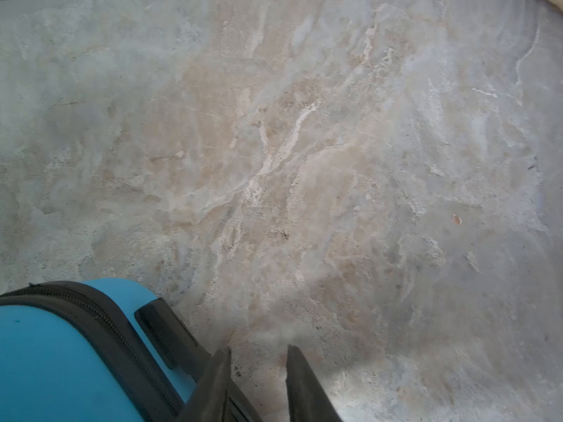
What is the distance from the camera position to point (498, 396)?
0.247 meters

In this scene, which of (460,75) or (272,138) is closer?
(272,138)

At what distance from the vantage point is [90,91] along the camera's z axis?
21.8cm

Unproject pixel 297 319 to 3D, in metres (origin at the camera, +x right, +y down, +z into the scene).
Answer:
(0.014, 0.099, 0.227)

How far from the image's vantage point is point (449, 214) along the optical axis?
0.252 m

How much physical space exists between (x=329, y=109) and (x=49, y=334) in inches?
10.16

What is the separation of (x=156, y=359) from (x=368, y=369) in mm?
200

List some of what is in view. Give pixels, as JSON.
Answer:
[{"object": "black handle", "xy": [170, 332]}]

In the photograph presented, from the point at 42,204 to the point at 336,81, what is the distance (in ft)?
1.003

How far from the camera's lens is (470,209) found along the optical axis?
255 millimetres

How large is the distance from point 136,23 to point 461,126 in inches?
13.19

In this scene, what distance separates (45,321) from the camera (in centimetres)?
10.2

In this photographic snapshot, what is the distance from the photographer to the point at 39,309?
0.344 ft

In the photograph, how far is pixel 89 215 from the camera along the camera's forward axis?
0.690 feet

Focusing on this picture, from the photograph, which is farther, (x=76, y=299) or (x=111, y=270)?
(x=111, y=270)

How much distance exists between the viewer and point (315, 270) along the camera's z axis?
0.761 feet

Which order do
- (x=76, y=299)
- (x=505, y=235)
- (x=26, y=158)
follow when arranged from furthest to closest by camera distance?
(x=505, y=235) > (x=26, y=158) > (x=76, y=299)

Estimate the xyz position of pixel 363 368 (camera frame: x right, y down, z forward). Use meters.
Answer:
(0.079, 0.144, 0.232)
